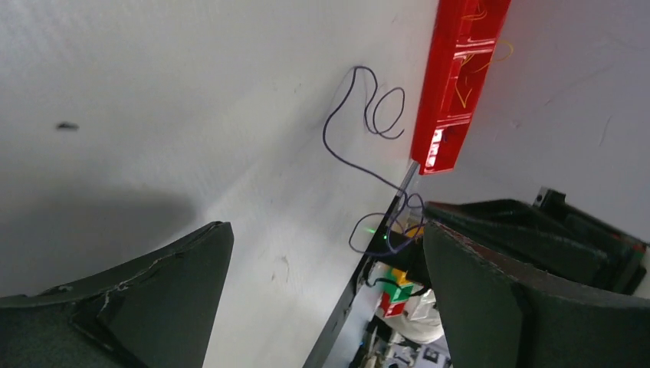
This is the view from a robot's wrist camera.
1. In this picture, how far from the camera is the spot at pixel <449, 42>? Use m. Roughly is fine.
About 0.45 m
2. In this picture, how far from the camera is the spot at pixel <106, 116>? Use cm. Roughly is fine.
About 10 cm
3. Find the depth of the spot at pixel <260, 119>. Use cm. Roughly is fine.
About 17 cm
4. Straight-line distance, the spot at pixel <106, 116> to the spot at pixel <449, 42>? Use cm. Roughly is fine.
About 46 cm
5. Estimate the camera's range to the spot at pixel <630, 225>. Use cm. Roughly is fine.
About 65 cm
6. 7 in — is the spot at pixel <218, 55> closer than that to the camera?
Yes
